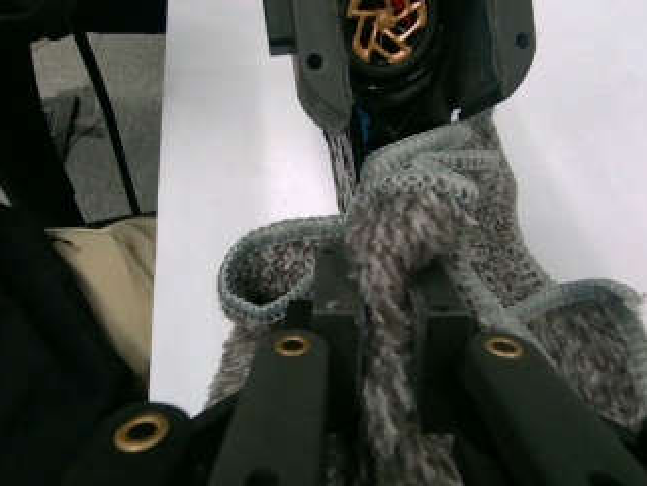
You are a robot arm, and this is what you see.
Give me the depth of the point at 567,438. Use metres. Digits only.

0.050

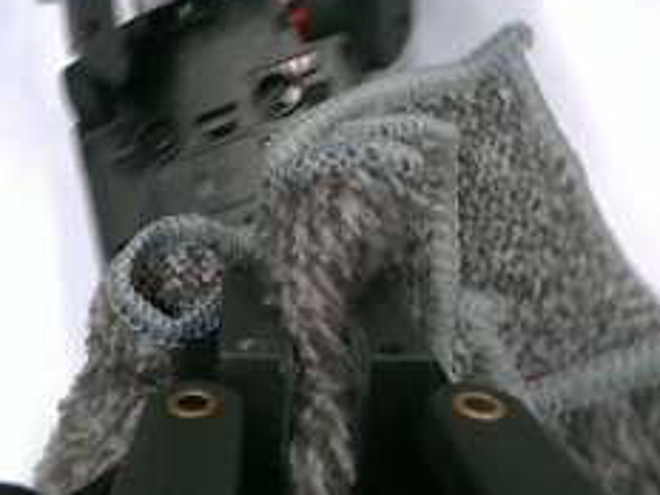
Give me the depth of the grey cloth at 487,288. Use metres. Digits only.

0.106

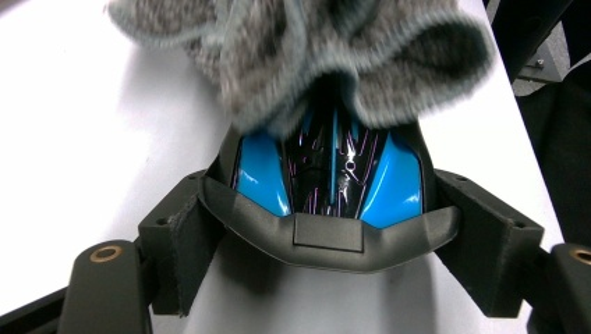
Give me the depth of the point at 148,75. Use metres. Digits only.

0.139

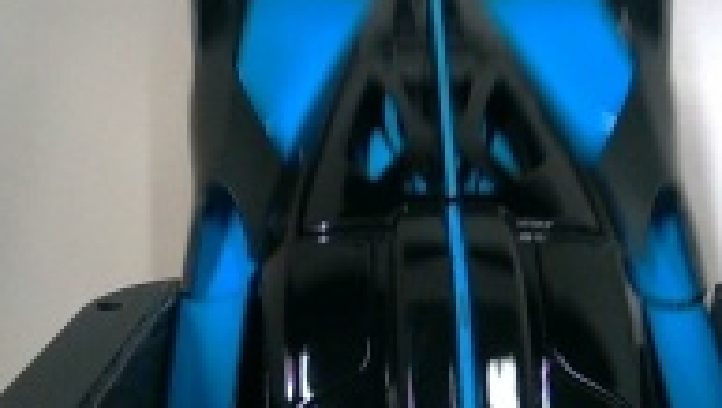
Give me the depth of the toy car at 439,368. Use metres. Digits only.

0.084

